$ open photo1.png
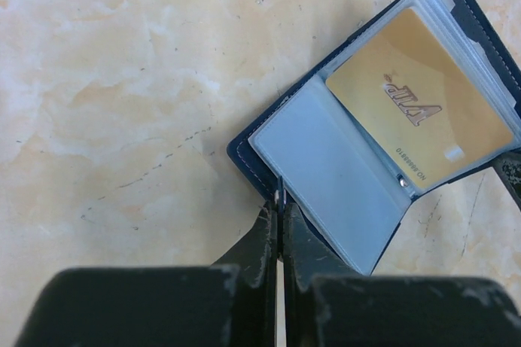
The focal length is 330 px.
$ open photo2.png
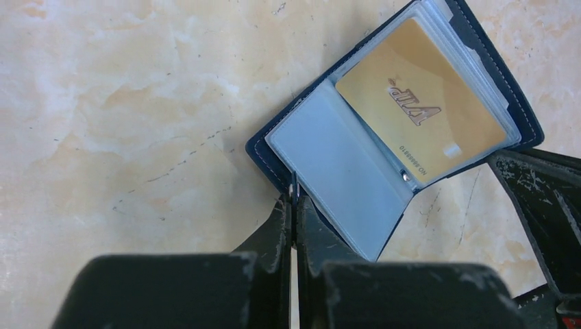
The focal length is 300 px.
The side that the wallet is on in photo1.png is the right.
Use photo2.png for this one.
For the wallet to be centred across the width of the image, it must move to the left.
